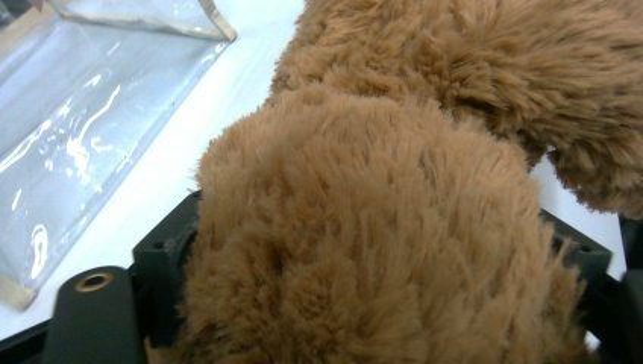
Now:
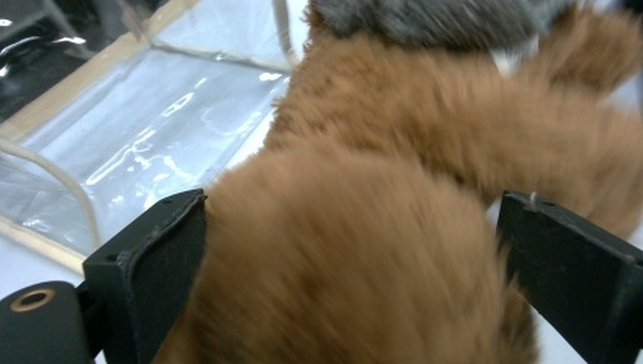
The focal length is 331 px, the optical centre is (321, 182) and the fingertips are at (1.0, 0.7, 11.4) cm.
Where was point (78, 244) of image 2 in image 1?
out of view
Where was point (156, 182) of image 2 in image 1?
[66, 177]
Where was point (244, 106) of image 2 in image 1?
[169, 80]
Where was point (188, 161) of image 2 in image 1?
[104, 148]
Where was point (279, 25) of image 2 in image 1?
out of view
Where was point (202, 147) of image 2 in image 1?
[120, 131]
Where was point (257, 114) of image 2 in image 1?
[181, 89]
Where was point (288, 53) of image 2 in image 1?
[214, 16]
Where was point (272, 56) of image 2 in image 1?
[195, 21]
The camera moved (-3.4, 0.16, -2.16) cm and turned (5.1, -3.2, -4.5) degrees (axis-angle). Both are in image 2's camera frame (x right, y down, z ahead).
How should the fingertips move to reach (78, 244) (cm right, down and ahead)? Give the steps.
Match in image 1: out of view, so can't triangulate
Estimated depth: about 23.3 cm
Right of the camera: about -17.4 cm
Down from the camera: about 4.5 cm
Offset = (right, down, depth) - fingertips = (-17.4, 4.5, 23.3) - (1.0, 0.7, 11.4) = (-18.4, 3.8, 11.9) cm
Would the fingertips close on that exact spot? no
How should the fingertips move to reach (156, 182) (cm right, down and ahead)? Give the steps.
Match in image 1: (66, 177)
Lens distortion: small
Corrected for the turn = (66, 177) rotated by (-5.1, 3.2, 4.5) degrees = (94, 188)
Parallax in x = 94 - 156 = -62 px
Pixels from centre = 94 - 321 = -227 px
Depth = (focal length * move right - pixels from centre * move ahead) / parallax = (331 * (-3.4) - (-227) * (-2.16)) / (-62) = (-1125.4 - 490.32) / (-62) = -1615.72 / (-62) = 26.1 cm
Right of the camera = (x - centre x) * depth / focal length = (156 - 321) * 26.1 / 331 = -13.0 cm
Down from the camera = (y - centre y) * depth / focal length = (182 - 182) * 26.1 / 331 = 0.0 cm
Offset = (right, down, depth) - fingertips = (-13.0, 0.0, 26.1) - (1.0, 0.7, 11.4) = (-14.0, -0.7, 14.7) cm
Would the fingertips close on that exact spot? no
